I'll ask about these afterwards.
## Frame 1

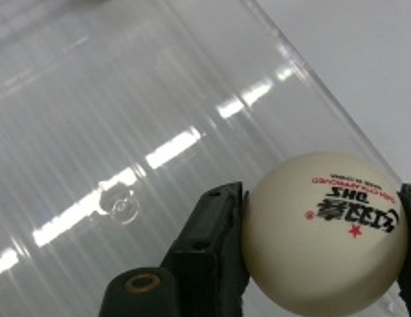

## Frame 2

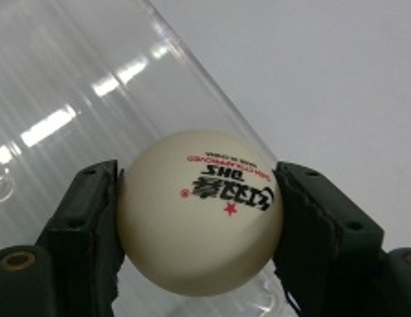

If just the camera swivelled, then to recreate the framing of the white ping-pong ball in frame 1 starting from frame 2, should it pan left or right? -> left
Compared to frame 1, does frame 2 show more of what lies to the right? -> yes
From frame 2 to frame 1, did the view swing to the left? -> yes
